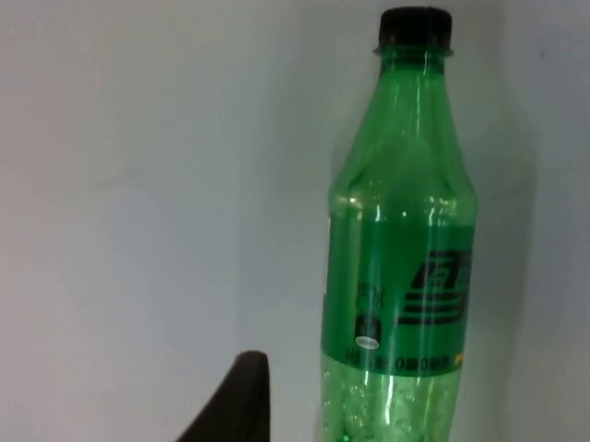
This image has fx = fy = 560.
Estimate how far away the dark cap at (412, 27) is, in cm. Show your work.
Physical span ≈ 2.8 cm
Edges: (380, 27), (451, 29)
Span in the image = √((451 − 380)² + (29 − 27)²) = 71 px
Depth = focal length × physical span / span in the image = 560 × 2.8 / 71 = 22.1 cm
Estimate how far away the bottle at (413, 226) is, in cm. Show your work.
Physical span ≈ 5.7 cm
Edges: (330, 222), (473, 230)
Span in the image = √((473 − 330)² + (230 − 222)²) = 143 px
Depth = focal length × physical span / span in the image = 560 × 5.7 / 143 = 22.3 cm
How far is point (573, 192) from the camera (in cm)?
25.7
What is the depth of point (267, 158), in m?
0.28
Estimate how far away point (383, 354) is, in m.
0.22
